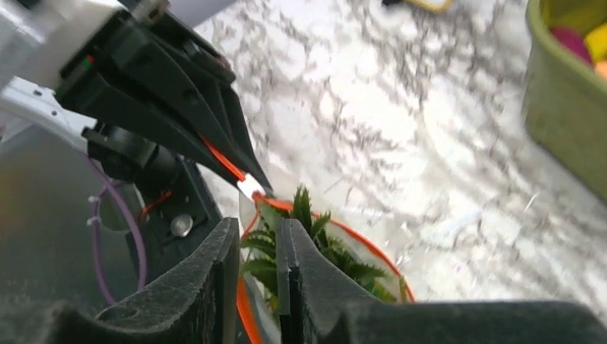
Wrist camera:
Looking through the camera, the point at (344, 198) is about 529 mm away.
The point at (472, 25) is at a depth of 601 mm.
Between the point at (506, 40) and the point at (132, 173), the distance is 498 mm.
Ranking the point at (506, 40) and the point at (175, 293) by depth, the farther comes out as the point at (506, 40).
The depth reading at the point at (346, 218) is 517 mm.
